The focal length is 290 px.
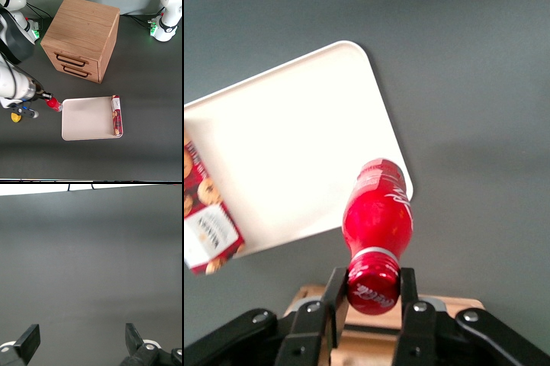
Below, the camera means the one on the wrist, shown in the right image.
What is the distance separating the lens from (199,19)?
0.414 metres

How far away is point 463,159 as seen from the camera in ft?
1.396

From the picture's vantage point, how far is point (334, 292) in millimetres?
127

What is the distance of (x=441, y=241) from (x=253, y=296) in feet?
1.155

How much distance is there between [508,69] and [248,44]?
0.358 meters

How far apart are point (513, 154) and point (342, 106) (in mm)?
257

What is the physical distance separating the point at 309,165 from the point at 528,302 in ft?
1.422

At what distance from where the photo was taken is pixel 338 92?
0.417m

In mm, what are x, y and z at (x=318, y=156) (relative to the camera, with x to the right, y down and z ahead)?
(-72, -41, 448)

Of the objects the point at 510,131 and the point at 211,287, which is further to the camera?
the point at 211,287

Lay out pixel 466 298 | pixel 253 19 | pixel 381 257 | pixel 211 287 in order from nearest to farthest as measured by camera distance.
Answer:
1. pixel 381 257
2. pixel 253 19
3. pixel 466 298
4. pixel 211 287

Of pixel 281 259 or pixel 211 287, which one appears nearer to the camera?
pixel 281 259

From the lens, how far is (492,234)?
45.4cm

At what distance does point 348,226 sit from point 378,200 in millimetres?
25

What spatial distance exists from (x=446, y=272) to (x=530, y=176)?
205 mm

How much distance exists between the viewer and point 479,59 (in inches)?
15.10

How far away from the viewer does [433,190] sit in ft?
1.459

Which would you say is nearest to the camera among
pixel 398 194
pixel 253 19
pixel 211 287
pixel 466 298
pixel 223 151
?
pixel 398 194

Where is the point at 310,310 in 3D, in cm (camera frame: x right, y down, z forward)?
(-2.1, 4.8, 11.1)

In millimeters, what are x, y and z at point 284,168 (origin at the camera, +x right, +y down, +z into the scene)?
(-126, -23, 460)

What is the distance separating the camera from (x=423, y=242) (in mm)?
471

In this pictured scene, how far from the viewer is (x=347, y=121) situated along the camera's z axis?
0.427 m
